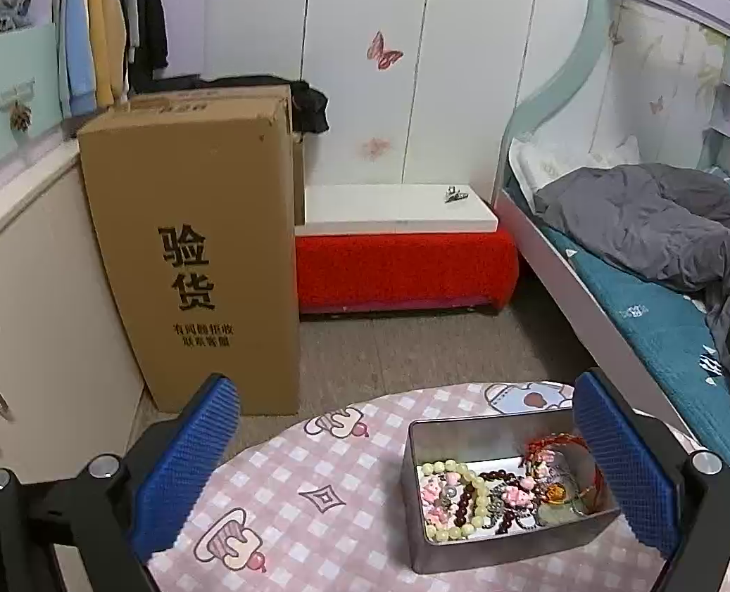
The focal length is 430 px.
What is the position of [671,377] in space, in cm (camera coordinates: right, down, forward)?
(66.1, 19.8, 76.9)

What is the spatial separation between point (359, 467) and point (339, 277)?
108.2cm

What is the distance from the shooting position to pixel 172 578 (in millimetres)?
239

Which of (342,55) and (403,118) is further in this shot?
(403,118)

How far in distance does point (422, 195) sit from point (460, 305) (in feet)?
1.371

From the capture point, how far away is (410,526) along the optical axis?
27.4cm

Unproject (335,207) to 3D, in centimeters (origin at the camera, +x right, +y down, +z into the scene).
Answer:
(-10.0, -29.4, 142.5)

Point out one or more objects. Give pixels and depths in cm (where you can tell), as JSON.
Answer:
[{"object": "silver metal tin", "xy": [495, 545], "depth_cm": 23.0}, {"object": "pink checked cartoon cloth", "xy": [305, 588], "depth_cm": 24.8}, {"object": "grey duvet", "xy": [685, 243], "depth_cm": 97.5}, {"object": "red bench", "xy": [403, 264], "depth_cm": 139.4}, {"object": "red cord bracelet", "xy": [558, 439]}, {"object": "tall cardboard box", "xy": [199, 250], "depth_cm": 88.4}]

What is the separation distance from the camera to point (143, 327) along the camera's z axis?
99.0 cm

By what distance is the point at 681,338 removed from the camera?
86.6 cm

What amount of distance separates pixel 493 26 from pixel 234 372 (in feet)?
4.567

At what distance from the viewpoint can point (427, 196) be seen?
151.2cm

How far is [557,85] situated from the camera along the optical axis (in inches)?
54.62

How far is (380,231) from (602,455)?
1.301m

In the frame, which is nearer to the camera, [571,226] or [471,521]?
[471,521]

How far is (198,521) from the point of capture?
28.1 centimetres

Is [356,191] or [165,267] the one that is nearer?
[165,267]

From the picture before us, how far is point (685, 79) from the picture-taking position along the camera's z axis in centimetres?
137.2
